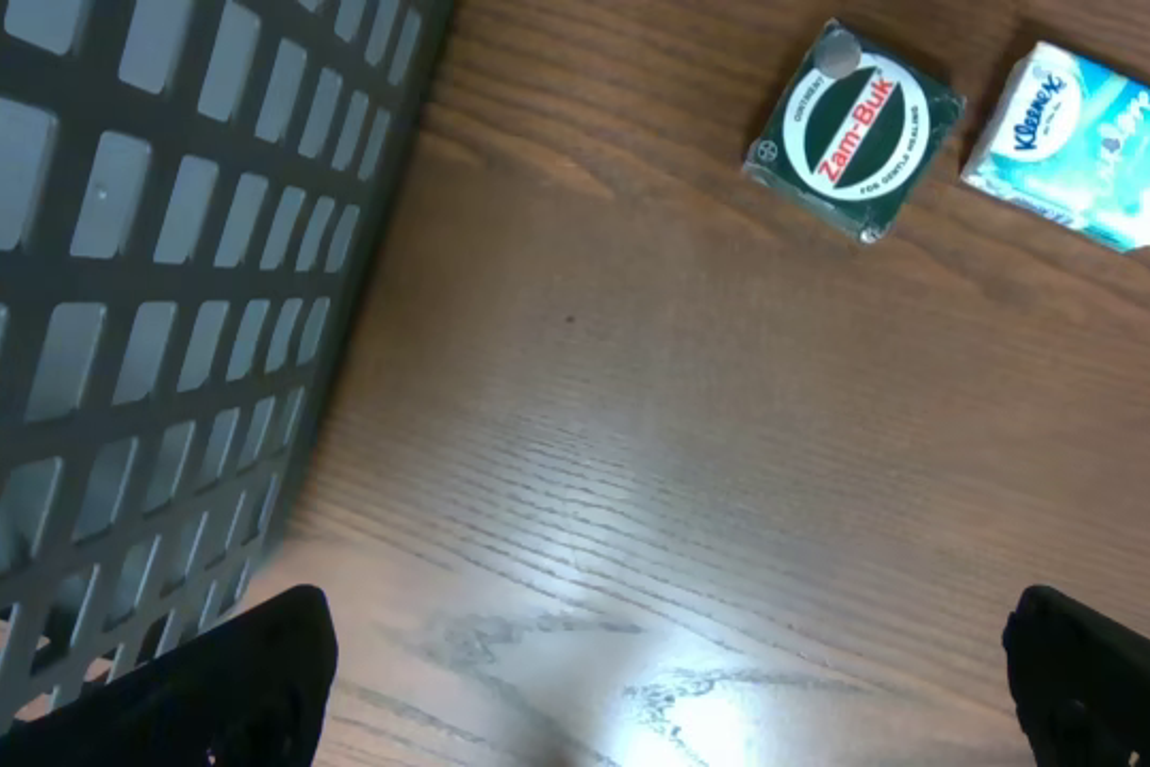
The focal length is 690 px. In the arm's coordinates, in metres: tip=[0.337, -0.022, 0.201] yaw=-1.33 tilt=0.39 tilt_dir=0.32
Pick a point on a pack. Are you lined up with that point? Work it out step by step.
Pack: at (1089, 145)
Spot straight below the gripper: (678, 431)
Gap right in the image ≈ 0.155 m
Gap up in the image ≈ 0.114 m
Image right, in the arm's axes = (cos(yaw), sin(yaw)) = (cos(-1.33), sin(-1.33)) = (0.238, -0.971)
Image up, in the arm's axes = (-sin(yaw), cos(yaw)) = (0.971, 0.238)
Move = gap right · image right + gap up · image up = 0.155 · (0.238, -0.971) + 0.114 · (0.971, 0.238) = (0.148, -0.123) m
New position = tip + move = (0.337, -0.022) + (0.148, -0.123) = (0.485, -0.145) m
Length of the move = √(0.148² + (-0.123)²) = 0.192 m
Lined up (within 0.02 m)? 0.192 ≥ 0.02, so no
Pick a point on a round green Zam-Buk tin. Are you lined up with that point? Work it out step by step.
Round green Zam-Buk tin: at (850, 133)
Spot straight below the gripper: (678, 431)
Gap right in the image ≈ 0.065 m
Gap up in the image ≈ 0.120 m
Image right, in the arm's axes = (cos(yaw), sin(yaw)) = (cos(-1.33), sin(-1.33)) = (0.238, -0.971)
Image up, in the arm's axes = (-sin(yaw), cos(yaw)) = (0.971, 0.238)
Move = gap right · image right + gap up · image up = 0.065 · (0.238, -0.971) + 0.120 · (0.971, 0.238) = (0.132, -0.035) m
New position = tip + move = (0.337, -0.022) + (0.132, -0.035) = (0.469, -0.057) m
Length of the move = √(0.132² + (-0.035)²) = 0.137 m
Lined up (within 0.02 m)? 0.137 ≥ 0.02, so no
